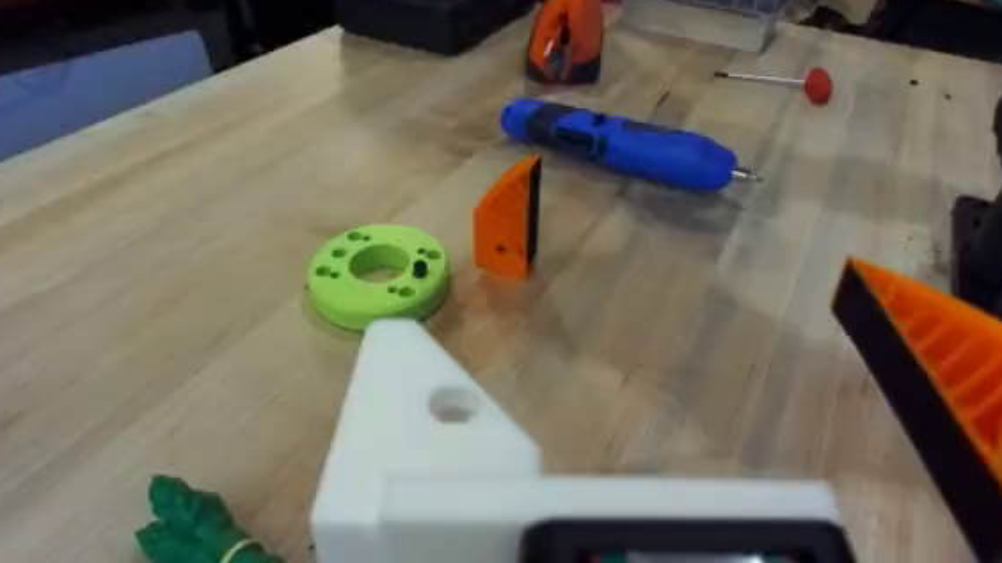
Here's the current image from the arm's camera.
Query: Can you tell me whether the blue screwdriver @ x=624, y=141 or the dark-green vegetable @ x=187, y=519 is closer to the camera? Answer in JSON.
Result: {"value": "dark-green vegetable"}
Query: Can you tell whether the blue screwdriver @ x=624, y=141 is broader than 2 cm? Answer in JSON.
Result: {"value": true}
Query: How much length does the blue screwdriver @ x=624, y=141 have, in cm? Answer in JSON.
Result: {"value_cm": 22}
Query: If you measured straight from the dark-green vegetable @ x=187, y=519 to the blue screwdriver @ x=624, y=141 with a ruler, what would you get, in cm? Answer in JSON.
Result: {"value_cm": 39}
